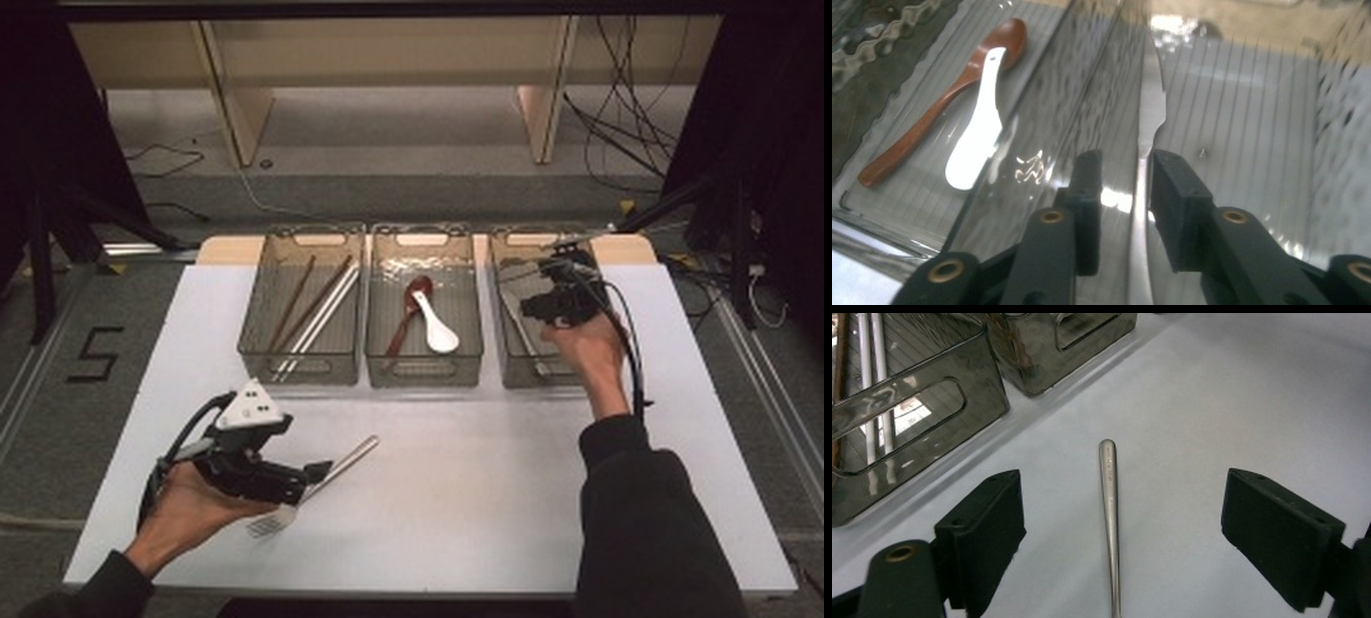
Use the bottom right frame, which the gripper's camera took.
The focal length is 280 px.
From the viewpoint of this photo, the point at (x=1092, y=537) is 18.8cm away.
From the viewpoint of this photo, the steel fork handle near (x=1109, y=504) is 19.9cm away.
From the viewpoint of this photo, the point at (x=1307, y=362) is 28.5cm away.
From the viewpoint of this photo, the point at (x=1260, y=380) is 26.9cm away.
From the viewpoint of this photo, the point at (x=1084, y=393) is 25.1cm away.
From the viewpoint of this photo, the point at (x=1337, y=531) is 6.2cm away.
